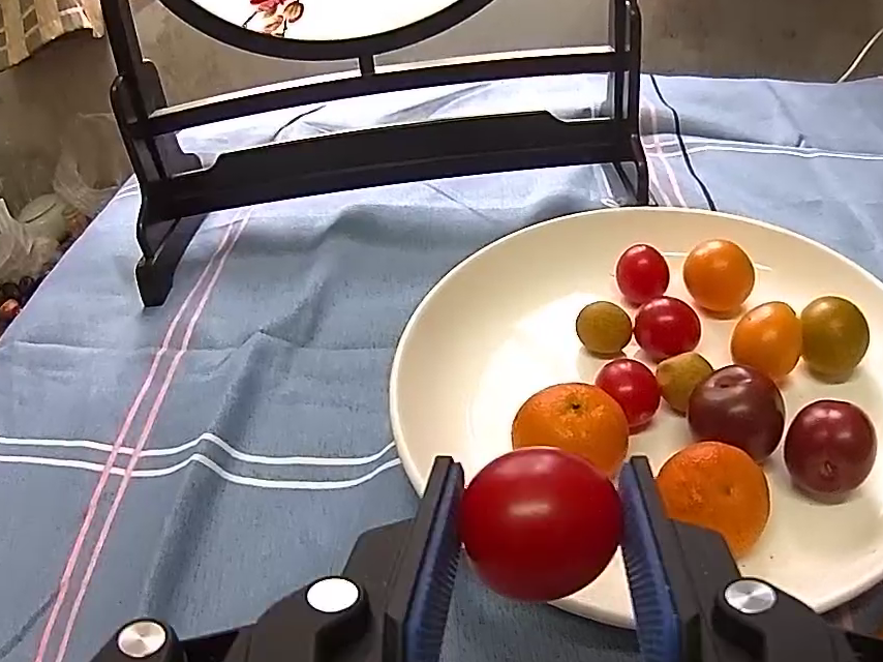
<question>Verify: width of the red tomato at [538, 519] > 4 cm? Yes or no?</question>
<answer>no</answer>
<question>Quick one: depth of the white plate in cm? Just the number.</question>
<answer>31.6</answer>
